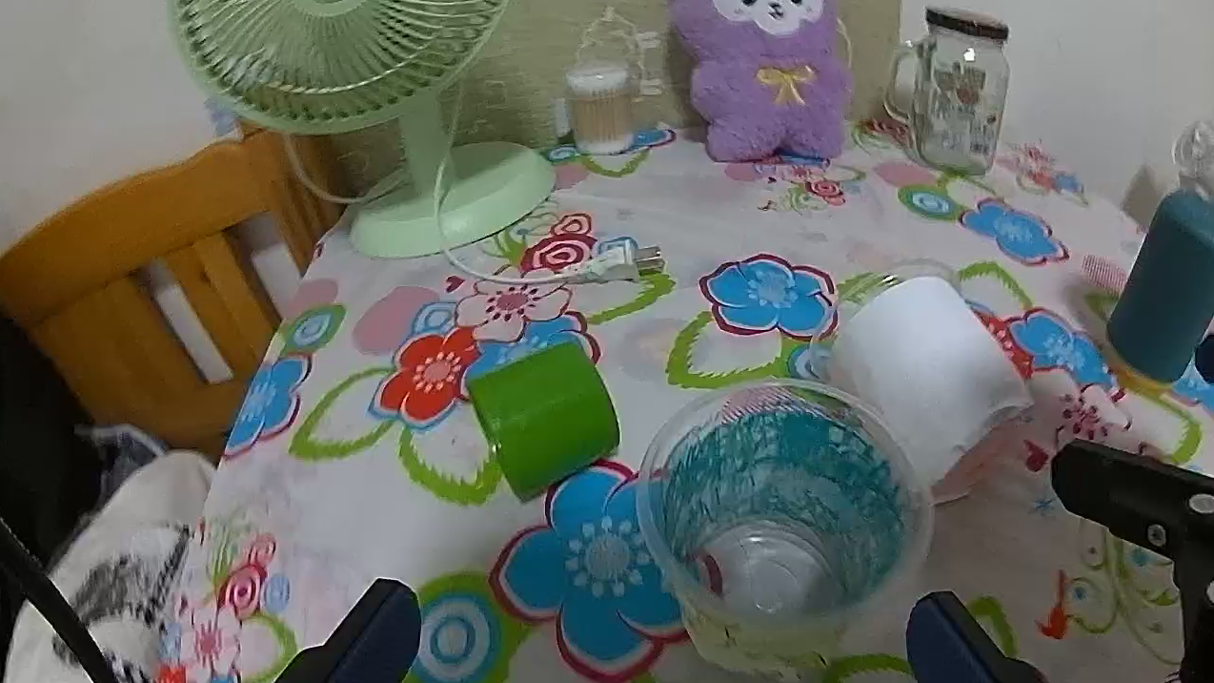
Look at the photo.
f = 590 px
Suppose the image is rotated 180 degrees. Which of the green cup or the purple plush toy would end up nearer the top edge? the green cup
If someone denied that the green cup is farther from the camera than the purple plush toy, would they be wrong or right? right
After a pan to centre the green fan that goes twice as far as needed, on which side of centre does the green fan end up, right or left? right
Suppose the camera were aimed squarely at the purple plush toy. Which way, right or left, should it pan to center the green cup? left
In image coordinates where x increases rightward, what sign, positive or negative, does the horizontal displacement from the purple plush toy to the green cup have? negative
Which way, right or left, would the cotton swab jar travel in the picture if someone kicked it straight away from the green fan? right
